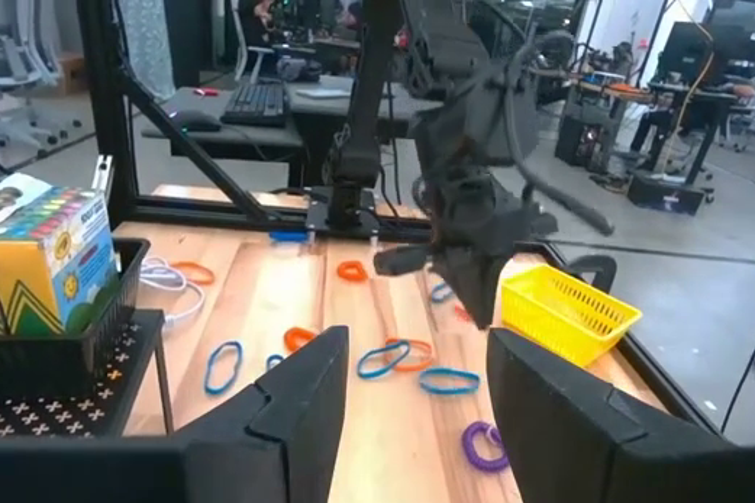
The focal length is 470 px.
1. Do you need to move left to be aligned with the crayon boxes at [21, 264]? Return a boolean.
true
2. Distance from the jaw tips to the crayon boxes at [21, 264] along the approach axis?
0.104m
